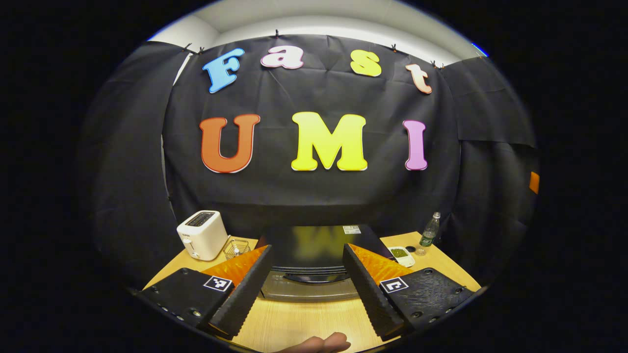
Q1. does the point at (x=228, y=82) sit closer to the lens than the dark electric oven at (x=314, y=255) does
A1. No

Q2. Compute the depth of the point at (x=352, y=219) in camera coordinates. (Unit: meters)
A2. I'd estimate 0.680 meters.

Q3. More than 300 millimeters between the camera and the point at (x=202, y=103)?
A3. Yes

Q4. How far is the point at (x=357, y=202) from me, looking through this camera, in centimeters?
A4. 67.1 centimeters, roughly.

